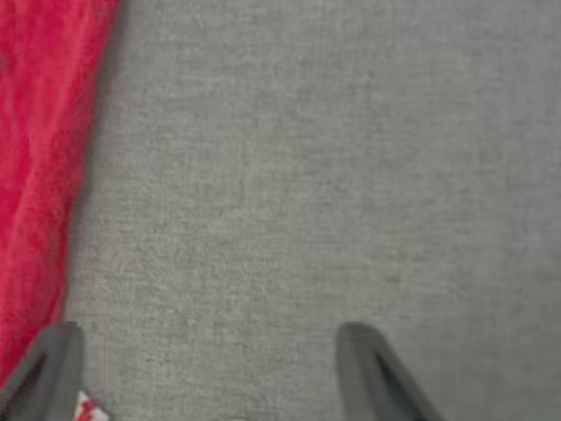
Q1. Let me check the distance from pixel (177, 267) to pixel (515, 379). Measure in centimeters. Answer in a sentence.
A1. The estimated distance from pixel (515, 379) to pixel (177, 267) is 10.0 centimeters.

Q2. What is the depth value of pixel (72, 12)? Measure in centimeters. Answer in a sentence.
A2. Pixel (72, 12) is at a depth of 22.8 centimeters.

Q3. Which sits in front relative to the camera, pixel (515, 379) or pixel (315, 79)? Answer in a sentence.
A3. Between pixel (515, 379) and pixel (315, 79), the lens is nearest to pixel (515, 379).

Q4. Pixel (232, 227) — depth? Measure in centimeters. Answer in a sentence.
A4. The camera depth at pixel (232, 227) is 19.8 centimeters.

Q5. the depth at pixel (420, 304)? Measure in centimeters. Answer in a sentence.
A5. The camera's distance to pixel (420, 304) comes out to 18.7 centimeters.

Q6. Could you tell me how far apart pixel (72, 12) and pixel (232, 227) really are? Measure in centimeters. Answer in a sentence.
A6. Measured in 3D, the distance from pixel (72, 12) to pixel (232, 227) is 9.8 centimeters.

